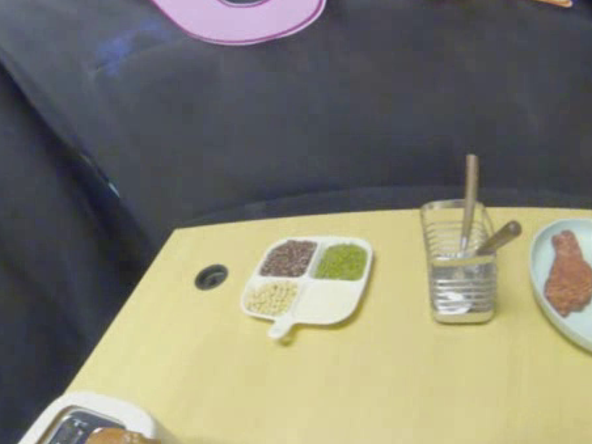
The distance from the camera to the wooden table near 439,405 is 367 mm.
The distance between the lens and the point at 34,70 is 648 mm.
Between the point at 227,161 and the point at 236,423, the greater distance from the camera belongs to the point at 227,161.
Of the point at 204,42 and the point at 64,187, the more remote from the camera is the point at 64,187.
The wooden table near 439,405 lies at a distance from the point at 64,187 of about 764 mm.
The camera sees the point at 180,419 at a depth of 417 mm.
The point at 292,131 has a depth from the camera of 683 mm.
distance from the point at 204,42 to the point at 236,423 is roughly 581 mm
